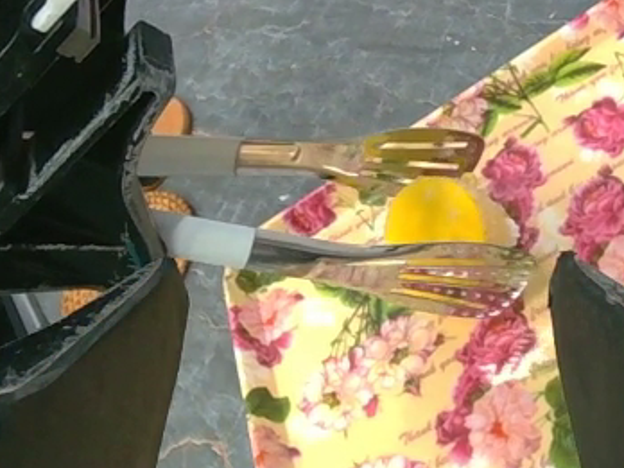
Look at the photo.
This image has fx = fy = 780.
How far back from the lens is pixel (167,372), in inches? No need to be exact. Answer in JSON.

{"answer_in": 5}

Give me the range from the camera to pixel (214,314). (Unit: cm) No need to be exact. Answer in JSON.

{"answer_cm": 43}

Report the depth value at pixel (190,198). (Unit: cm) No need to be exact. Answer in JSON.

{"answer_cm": 50}

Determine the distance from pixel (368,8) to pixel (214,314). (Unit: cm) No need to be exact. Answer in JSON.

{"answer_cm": 22}

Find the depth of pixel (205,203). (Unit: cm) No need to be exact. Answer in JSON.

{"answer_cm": 49}

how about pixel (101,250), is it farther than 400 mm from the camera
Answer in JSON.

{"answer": false}

